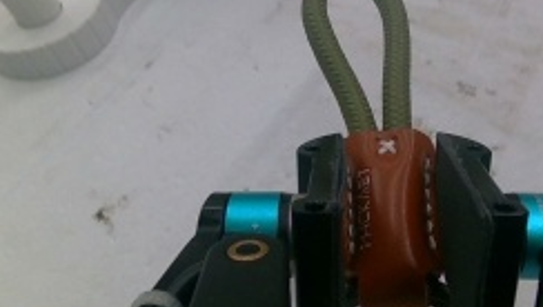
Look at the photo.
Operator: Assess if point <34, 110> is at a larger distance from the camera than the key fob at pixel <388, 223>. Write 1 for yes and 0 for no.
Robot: 1
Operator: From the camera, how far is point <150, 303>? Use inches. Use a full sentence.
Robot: From the viewpoint of this photo, point <150, 303> is 2.9 inches away.
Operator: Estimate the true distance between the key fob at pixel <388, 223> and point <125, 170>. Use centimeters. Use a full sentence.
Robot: As the crow flies, the key fob at pixel <388, 223> to point <125, 170> is 12.5 centimeters.
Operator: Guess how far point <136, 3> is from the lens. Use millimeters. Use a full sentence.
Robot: From the lens, point <136, 3> is about 254 millimeters away.
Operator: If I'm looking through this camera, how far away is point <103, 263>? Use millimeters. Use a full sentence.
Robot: Point <103, 263> sits 169 millimeters from the camera.
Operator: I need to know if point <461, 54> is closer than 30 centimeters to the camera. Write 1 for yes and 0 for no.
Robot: 1
